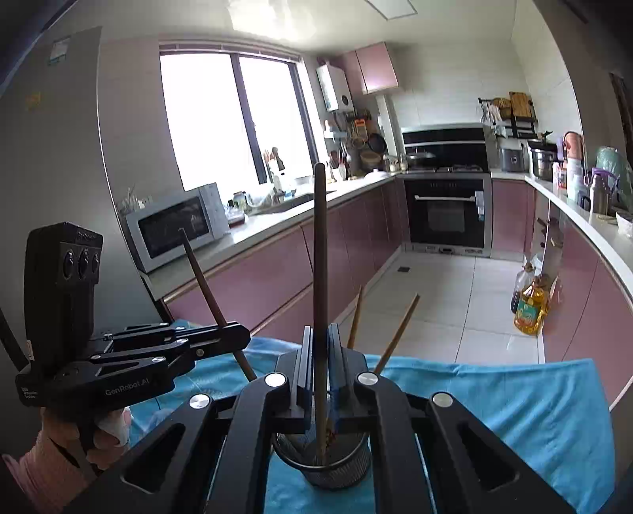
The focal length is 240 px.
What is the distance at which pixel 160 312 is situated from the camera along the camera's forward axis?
669mm

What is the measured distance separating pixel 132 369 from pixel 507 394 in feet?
1.263

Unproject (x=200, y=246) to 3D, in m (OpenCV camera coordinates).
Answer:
(-0.492, -0.116, 0.932)

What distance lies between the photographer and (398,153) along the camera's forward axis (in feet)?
7.679

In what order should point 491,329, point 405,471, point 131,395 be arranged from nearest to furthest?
point 405,471, point 131,395, point 491,329

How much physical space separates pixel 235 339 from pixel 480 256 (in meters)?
2.368

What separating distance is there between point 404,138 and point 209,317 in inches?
98.24

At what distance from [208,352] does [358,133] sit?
2.787m

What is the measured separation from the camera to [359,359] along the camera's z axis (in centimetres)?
9.5

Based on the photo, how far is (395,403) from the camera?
65 mm

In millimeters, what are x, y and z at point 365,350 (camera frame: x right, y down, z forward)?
(278, 441, 1340)

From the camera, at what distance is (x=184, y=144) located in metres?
1.207

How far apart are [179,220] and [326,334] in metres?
0.954

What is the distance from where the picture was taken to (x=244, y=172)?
164.1 centimetres

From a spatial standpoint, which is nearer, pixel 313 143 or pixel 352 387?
pixel 352 387

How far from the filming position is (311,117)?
2.030 meters

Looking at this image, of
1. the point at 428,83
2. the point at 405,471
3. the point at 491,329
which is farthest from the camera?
the point at 428,83

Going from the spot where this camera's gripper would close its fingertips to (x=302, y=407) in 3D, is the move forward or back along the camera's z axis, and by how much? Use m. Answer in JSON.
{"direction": "back", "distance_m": 0.057}

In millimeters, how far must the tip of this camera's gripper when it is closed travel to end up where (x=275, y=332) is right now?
1012

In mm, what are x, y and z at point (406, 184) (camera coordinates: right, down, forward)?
(821, -824, 2039)

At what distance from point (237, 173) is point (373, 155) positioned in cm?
158.2

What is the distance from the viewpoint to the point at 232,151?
4.997ft

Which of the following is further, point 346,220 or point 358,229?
point 358,229

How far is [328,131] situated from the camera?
2041 millimetres

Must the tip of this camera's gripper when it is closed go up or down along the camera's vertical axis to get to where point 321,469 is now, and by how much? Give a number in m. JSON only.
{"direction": "down", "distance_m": 0.116}

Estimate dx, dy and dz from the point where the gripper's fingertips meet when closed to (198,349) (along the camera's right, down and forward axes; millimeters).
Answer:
(-75, 11, 3)

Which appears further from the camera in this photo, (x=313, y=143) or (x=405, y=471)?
(x=313, y=143)
